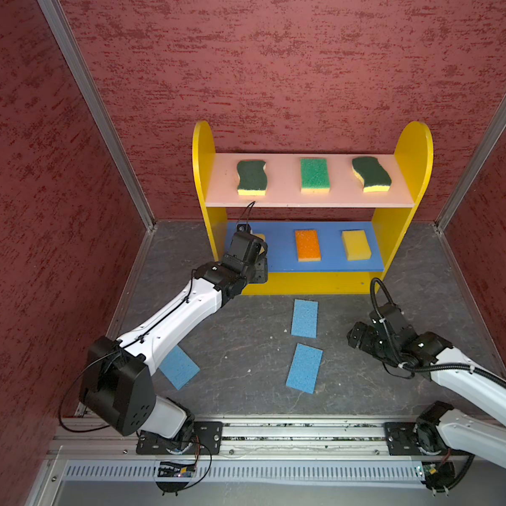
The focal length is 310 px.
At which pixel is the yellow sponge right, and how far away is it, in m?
(357, 247), 0.941 m
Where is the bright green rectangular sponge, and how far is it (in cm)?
(315, 178), 73.2 cm
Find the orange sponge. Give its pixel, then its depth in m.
(308, 243), 0.959 m
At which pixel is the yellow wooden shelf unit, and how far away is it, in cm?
(203, 141), 65.2 cm
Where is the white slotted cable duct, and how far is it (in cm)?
(73, 470), 72.5 cm
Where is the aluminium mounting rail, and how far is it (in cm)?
(70, 437), 78.0 cm
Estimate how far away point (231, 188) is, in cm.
73.9
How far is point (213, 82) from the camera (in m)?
0.849
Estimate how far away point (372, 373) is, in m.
0.867
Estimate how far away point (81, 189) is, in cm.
85.8
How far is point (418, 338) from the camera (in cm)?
61.9
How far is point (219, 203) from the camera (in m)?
0.700
